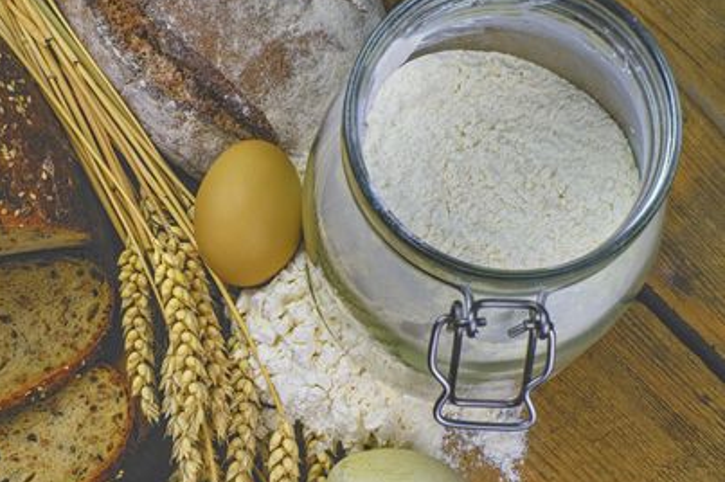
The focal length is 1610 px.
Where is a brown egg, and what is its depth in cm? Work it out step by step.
Location: (249, 213)
Edges: (240, 285), (258, 141)
Apparent size = √((258 - 240)² + (285 - 141)²) = 145 px
True size ≈ 5.5 cm
Distance from the camera = focal length × true size / apparent size = 1610 × 5.5 / 145 = 61.1 cm
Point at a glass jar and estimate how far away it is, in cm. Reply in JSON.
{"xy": [445, 285], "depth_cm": 51.0}
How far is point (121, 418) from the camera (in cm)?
65.0
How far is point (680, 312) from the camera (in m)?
0.65
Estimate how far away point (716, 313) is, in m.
0.64
